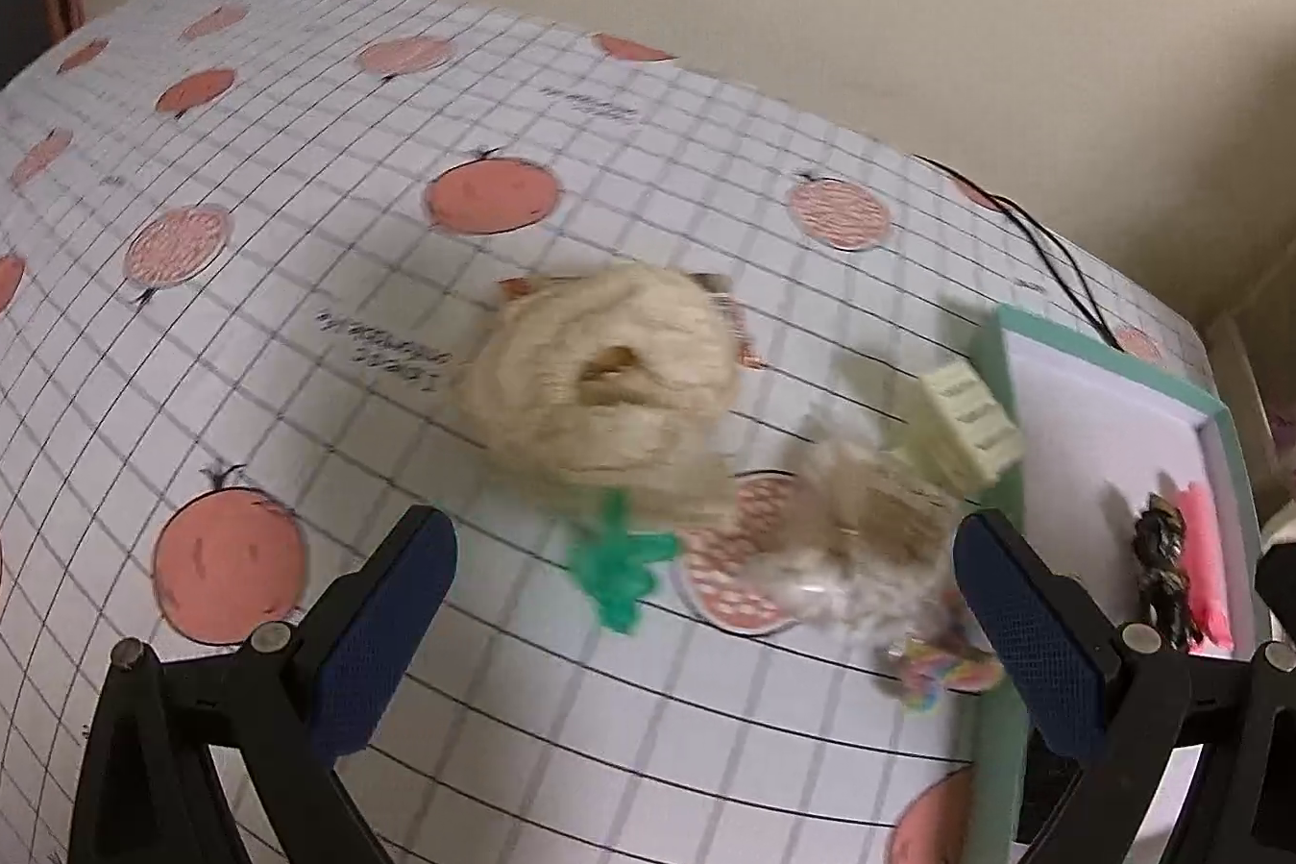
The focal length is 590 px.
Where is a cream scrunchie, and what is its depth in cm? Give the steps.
Location: (605, 379)
Opposite edges: (463, 381), (733, 398)
Apparent span = sqrt((733 - 463)**2 + (398 - 381)**2) = 271 px
True span ~ 9.7 cm
Distance = focal length * true span / apparent span = 590 * 9.7 / 271 = 21.1 cm
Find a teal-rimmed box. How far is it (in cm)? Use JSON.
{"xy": [994, 803], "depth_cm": 14.3}
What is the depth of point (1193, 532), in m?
0.23
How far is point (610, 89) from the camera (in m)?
0.36
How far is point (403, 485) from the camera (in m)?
0.19
